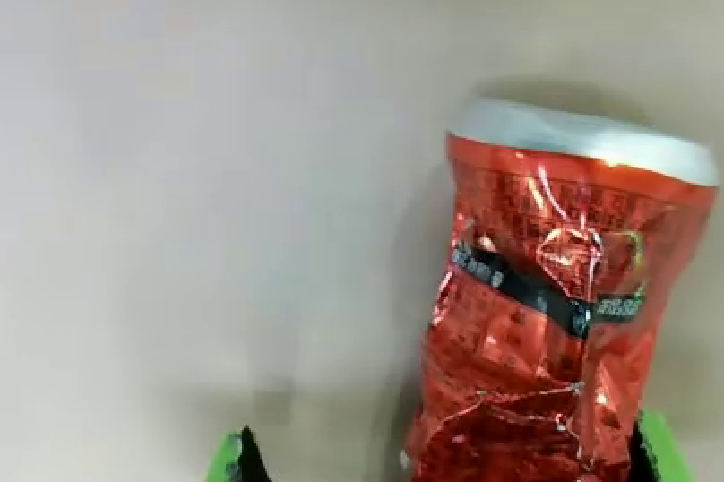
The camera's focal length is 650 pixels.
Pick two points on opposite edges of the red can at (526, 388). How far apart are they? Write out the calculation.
Actual span ≈ 4.0 cm
Edge pixels: (419, 370), (638, 408)
Span in pixels = √((638 - 419)² + (408 - 370)²) = 222 px
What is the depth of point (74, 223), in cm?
14.2
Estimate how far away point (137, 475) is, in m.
0.16
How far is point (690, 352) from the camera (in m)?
0.15
